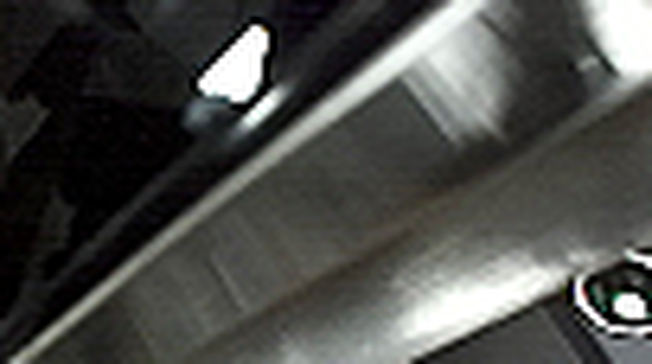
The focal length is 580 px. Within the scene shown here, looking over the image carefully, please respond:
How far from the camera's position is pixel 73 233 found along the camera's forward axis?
111 millimetres

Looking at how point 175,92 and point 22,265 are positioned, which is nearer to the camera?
point 175,92

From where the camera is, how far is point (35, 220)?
112 mm

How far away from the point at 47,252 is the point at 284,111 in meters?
0.07

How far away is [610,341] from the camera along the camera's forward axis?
1.379 feet

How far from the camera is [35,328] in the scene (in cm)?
12.8

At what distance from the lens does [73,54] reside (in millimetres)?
91

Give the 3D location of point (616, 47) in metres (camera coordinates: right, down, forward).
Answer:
(0.037, -0.018, 0.080)

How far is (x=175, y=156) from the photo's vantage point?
0.312 ft

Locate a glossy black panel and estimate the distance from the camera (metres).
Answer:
(188,98), 0.090 metres

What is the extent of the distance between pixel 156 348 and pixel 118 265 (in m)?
0.03

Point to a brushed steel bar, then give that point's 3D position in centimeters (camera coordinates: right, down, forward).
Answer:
[476,258], at (2.9, 1.5, 11.9)

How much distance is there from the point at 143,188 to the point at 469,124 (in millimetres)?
55

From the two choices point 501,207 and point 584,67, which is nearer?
point 584,67

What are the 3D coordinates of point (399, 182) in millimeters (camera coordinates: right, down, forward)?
(11, 0, 94)

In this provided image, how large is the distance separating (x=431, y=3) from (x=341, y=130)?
2.2cm

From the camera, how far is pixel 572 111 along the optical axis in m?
0.09

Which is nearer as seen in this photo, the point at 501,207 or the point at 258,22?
the point at 258,22

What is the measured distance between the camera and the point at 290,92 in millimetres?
85
